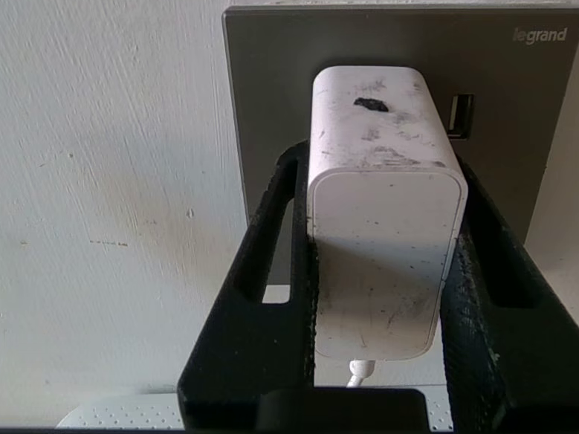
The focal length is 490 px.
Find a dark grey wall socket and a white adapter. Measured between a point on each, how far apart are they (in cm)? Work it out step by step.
Dark grey wall socket: at (491, 56), depth ≈ 13.4 cm
White adapter: at (385, 176), depth ≈ 9.1 cm
Offset across the image ≈ 4.8 cm
Depth offset = 13.4 - 9.1 = 4.3 cm
Straight-line distance = √(offset across the image² + depth offset²) = √(4.8² + 4.3²) = 6.4 cm
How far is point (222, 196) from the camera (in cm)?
16.2
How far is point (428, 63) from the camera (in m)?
0.135
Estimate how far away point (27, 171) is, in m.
0.158
